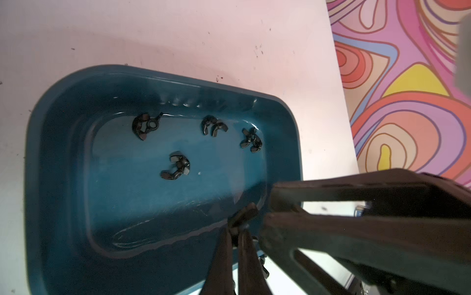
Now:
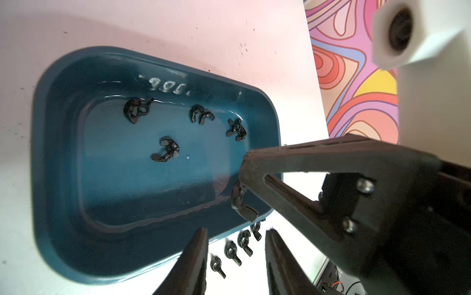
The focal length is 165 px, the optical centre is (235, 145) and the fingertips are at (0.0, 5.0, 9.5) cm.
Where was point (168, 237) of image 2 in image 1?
[179, 261]
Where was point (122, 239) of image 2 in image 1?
[130, 265]
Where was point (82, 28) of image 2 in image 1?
[89, 42]
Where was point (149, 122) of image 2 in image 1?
[158, 137]
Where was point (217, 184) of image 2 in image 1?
[230, 201]
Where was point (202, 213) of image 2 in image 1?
[215, 233]
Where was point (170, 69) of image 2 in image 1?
[180, 83]
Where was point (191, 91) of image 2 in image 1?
[203, 103]
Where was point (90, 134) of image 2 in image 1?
[97, 154]
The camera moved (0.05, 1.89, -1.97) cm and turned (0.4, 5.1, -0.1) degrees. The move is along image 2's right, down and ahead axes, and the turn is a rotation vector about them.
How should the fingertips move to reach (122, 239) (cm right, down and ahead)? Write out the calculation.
Match in image 1: (130, 265)
Lens distortion: small
Without the rotation = (130, 265) rotated by (-0.4, -5.1, 0.1) degrees = (107, 274)
Parallax in y = 274 − 239 = 35 px
Pixels from centre = 274 − 145 = 129 px
Depth = (focal length × move down − pixels from centre × move ahead) ÷ parallax = (165 × 1.89 − 129 × (-1.97)) ÷ 35 = (311.85 − (-254.13)) ÷ 35 = 565.98 ÷ 35 = 16.2 cm
Right of the camera ≈ -11.2 cm
Down from the camera ≈ 8.7 cm
From the fingertips = (right, down, depth) − fingertips = (-11.2, 8.7, 16.2) − (0.0, 5.0, 9.5) = (-11.2, 3.7, 6.7) cm
Would closing now pinch that exact spot? no
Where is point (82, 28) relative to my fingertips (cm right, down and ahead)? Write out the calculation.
Match in image 1: (89, 42)
Lens distortion: small
Without the rotation = (89, 42) rotated by (-0.4, -5.1, 0.1) degrees = (61, 34)
Parallax in x = 61 − 82 = -21 px
Pixels from centre = 61 − 235 = -174 px
Depth = (focal length × move right − pixels from centre × move ahead) ÷ parallax = (165 × 0.05 − (-174) × (-1.97)) ÷ (-21) = (8.25 − 342.78) ÷ (-21) = -334.53 ÷ (-21) = 15.9 cm
Right of the camera ≈ -14.9 cm
Down from the camera ≈ -10.6 cm
From the fingertips = (right, down, depth) − fingertips = (-14.9, -10.6, 15.9) − (0.0, 5.0, 9.5) = (-14.9, -15.6, 6.4) cm
Would closing now pinch that exact spot? no
